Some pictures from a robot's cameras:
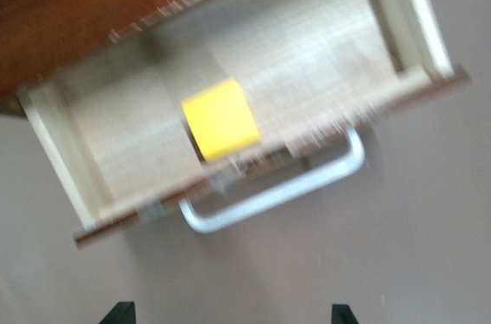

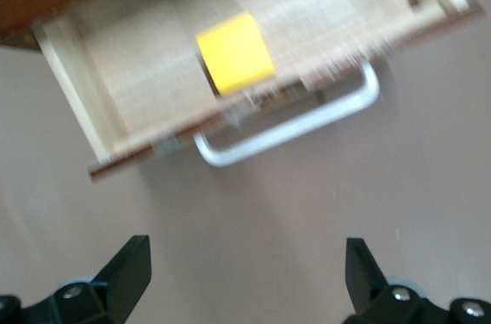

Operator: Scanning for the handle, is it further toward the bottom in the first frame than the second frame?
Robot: yes
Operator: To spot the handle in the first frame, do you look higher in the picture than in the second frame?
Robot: no
